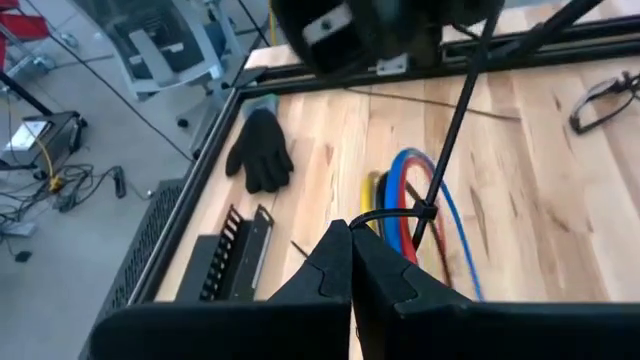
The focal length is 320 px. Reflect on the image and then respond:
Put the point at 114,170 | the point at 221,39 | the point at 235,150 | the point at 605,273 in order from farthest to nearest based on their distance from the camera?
the point at 114,170, the point at 221,39, the point at 235,150, the point at 605,273

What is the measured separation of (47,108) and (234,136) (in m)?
2.939

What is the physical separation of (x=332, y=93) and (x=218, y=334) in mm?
606

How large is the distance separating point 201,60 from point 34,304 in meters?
1.497

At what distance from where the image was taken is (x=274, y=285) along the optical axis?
41.4 centimetres

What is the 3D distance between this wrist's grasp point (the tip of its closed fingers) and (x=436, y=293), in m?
0.050

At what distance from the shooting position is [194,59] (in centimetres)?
154.5

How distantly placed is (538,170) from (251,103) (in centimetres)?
48.9

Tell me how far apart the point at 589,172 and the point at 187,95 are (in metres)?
2.526

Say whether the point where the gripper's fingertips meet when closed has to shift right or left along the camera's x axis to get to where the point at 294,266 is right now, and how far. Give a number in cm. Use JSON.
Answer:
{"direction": "left", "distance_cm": 4.7}

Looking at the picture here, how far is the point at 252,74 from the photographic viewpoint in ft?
2.242

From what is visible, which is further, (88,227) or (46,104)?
(46,104)

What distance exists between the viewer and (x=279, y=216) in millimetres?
476

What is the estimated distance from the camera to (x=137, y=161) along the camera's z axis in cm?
213.0

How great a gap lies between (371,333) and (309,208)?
1.296ft

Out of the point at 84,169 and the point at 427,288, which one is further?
the point at 84,169

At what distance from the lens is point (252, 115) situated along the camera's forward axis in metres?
0.604

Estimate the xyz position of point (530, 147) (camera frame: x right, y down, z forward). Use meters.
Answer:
(0.278, -0.048, 0.430)

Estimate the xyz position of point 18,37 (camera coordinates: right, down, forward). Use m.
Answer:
(-3.131, -1.502, 3.310)

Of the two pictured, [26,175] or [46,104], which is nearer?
[26,175]

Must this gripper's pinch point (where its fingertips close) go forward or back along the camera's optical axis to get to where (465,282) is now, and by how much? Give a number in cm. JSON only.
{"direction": "forward", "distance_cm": 24.4}

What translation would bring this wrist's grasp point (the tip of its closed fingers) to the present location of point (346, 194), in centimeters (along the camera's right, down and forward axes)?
(2.4, -0.3, 35.7)

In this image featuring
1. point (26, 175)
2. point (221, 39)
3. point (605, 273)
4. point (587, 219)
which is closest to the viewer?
point (605, 273)

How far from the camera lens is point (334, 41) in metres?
0.188

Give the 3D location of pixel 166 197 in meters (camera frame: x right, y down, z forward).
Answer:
(-0.465, 0.042, 0.961)

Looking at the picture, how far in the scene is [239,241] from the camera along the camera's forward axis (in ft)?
1.496

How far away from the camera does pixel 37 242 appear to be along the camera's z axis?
1.912 metres
